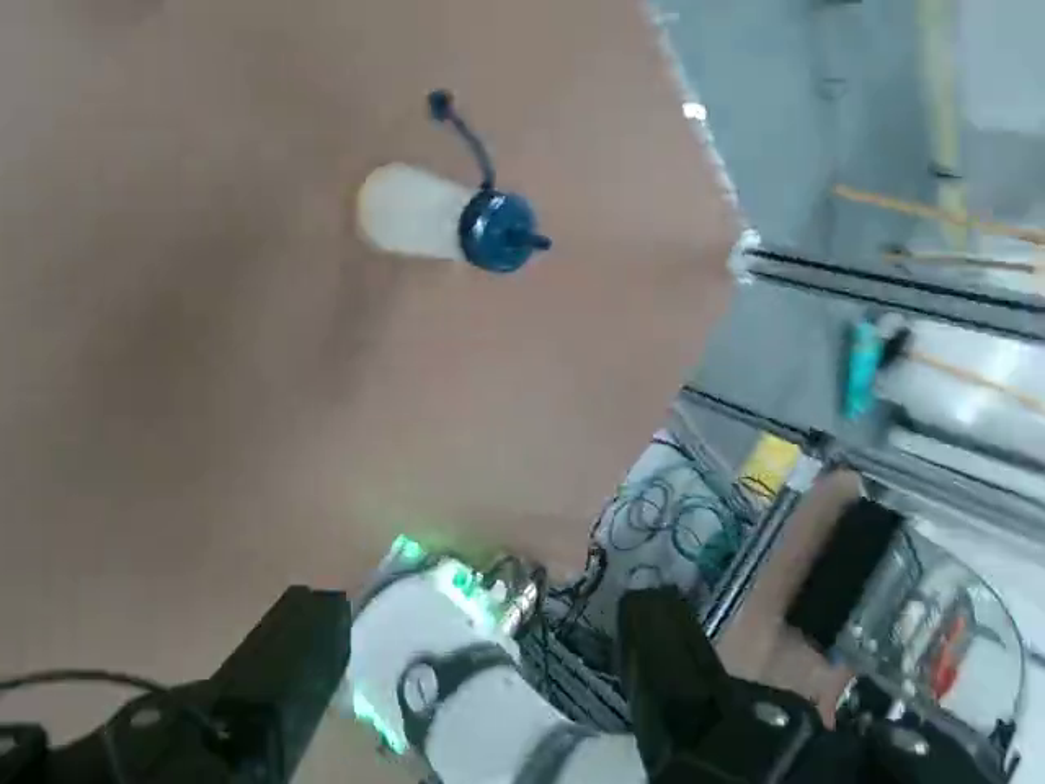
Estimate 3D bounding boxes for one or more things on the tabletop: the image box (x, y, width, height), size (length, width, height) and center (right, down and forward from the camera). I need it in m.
1. white bottle with blue cap: [358, 91, 192, 182], [0.109, 0.055, 0.162], [-0.061, -0.152, 0.459] m

